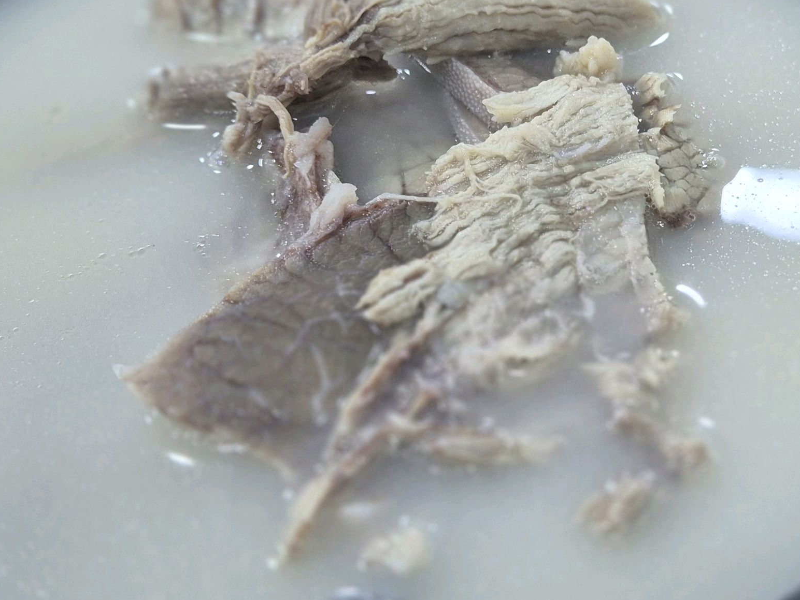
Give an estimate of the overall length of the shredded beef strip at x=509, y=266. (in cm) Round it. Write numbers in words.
Seven centimetres.
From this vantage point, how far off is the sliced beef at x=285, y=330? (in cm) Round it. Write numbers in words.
Twenty-six centimetres.
